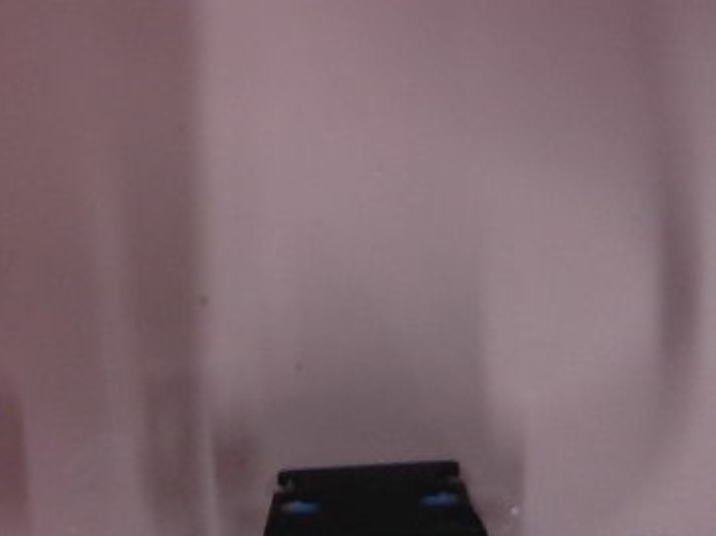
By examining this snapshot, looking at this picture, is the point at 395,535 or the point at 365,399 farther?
the point at 365,399

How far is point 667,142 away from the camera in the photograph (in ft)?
0.50

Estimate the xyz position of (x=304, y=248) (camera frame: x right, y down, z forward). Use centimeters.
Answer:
(-0.9, -0.3, 15.6)

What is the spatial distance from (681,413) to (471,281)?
1.70 inches

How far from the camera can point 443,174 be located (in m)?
0.15

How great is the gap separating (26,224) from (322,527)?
70 mm

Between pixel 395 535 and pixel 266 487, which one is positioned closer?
pixel 395 535

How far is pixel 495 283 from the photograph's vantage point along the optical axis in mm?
158

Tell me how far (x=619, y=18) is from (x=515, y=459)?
0.08 metres

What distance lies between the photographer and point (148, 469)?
0.16 meters

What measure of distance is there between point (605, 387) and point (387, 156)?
0.06 m

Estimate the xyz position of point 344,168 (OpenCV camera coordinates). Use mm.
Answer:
(-2, -17, 153)

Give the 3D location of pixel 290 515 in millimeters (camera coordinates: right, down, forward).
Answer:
(-11, 40, 149)

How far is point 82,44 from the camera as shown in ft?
0.48

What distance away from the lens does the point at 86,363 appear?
0.16 metres

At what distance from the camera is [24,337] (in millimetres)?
158

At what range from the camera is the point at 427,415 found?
0.536 ft

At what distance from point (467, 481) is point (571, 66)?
0.07m

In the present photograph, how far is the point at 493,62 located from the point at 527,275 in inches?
1.41

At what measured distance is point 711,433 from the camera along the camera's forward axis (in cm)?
16.5
